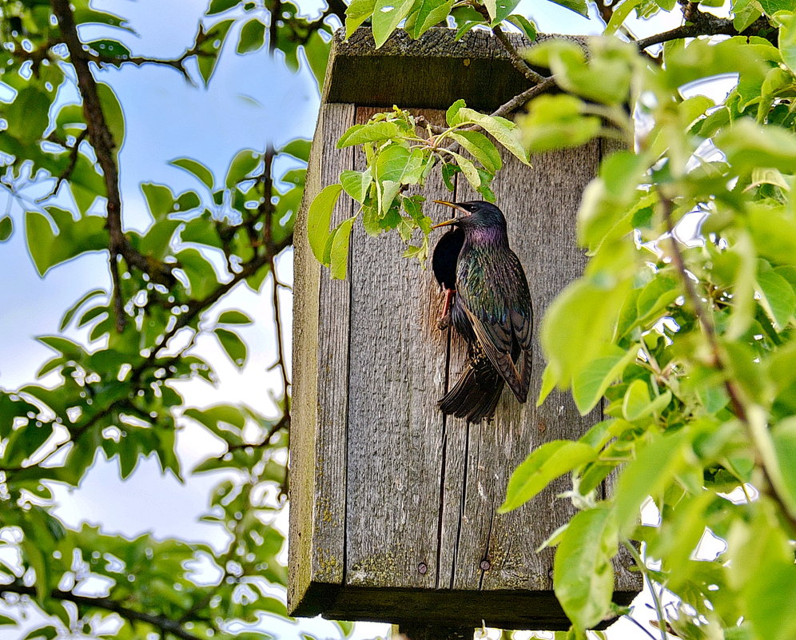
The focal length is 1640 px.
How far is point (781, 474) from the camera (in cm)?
84.5
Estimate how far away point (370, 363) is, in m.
1.469
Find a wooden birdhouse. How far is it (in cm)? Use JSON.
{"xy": [398, 369], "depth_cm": 147.1}
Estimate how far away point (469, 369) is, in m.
1.474
